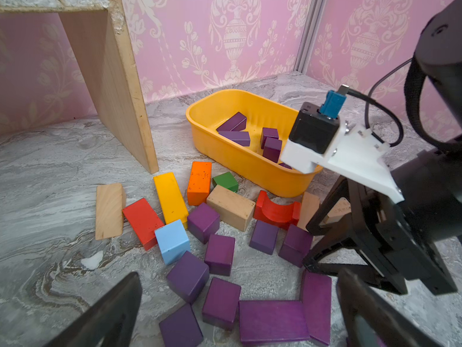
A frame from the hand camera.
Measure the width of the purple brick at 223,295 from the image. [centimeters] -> 3.0 cm
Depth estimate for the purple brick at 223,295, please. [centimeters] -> 18.5 cm
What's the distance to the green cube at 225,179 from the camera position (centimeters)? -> 30.7 cm
